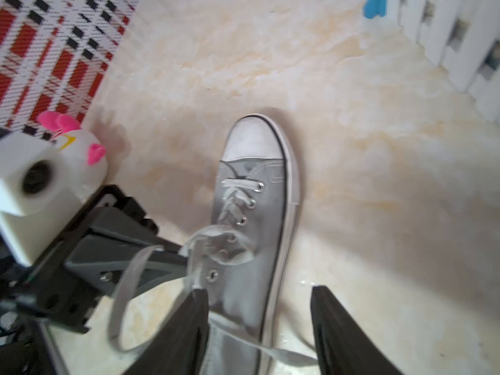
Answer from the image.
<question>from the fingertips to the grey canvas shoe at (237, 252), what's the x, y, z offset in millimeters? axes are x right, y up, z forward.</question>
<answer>(-17, -3, 83)</answer>
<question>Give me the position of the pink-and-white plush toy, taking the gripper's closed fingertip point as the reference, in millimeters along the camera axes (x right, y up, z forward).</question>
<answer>(-306, 117, 260)</answer>
